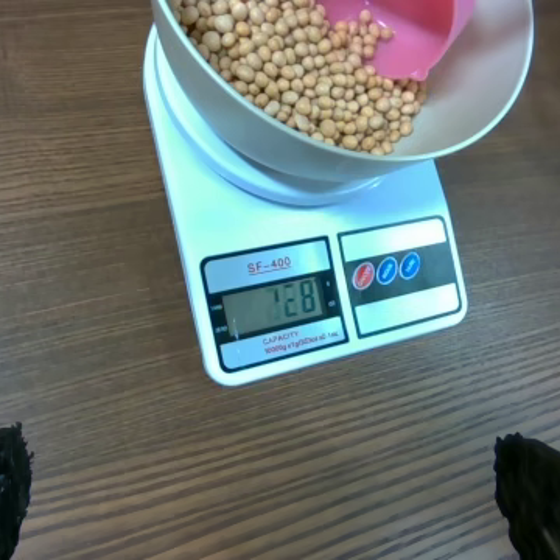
Say the move that gets the fingers lined up with the bowl at 476,80. Answer in a sentence.

Relative to where the gripper currently aims, the bowl at 476,80 lies 9.2 cm to the right and 5.4 cm up.

What's the left-right and up-down distance between where the gripper is pointing and the pink scoop? Answer in a sentence.

Before approaching the pink scoop, the arm must first move 6.8 cm to the right and 7.7 cm up.

from the fingertips, is the scale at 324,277 under 8 cm away
Return a boolean.

False

For alignment with the display, what lateral step should the arm take? Answer in a sentence.

The lateral move that lines the hand up with the display is 0.5 cm to the left.

